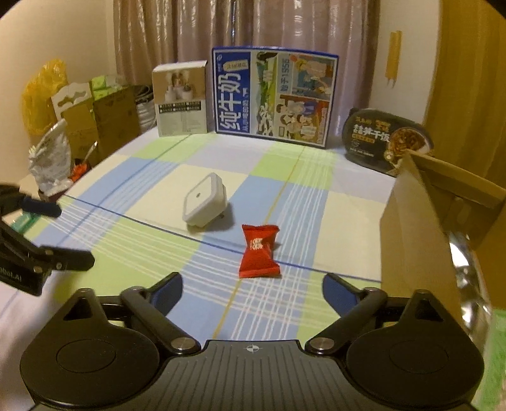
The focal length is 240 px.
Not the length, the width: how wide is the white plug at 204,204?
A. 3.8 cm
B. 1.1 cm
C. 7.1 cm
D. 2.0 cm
C
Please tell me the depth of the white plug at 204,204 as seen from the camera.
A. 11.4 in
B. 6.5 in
A
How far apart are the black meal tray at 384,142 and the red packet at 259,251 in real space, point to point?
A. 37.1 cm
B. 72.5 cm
A
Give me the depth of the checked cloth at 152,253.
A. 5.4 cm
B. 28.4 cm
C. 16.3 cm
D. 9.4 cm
B
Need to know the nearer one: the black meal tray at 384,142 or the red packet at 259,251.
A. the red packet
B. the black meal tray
A
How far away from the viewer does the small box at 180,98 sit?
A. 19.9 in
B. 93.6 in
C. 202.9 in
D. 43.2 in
A
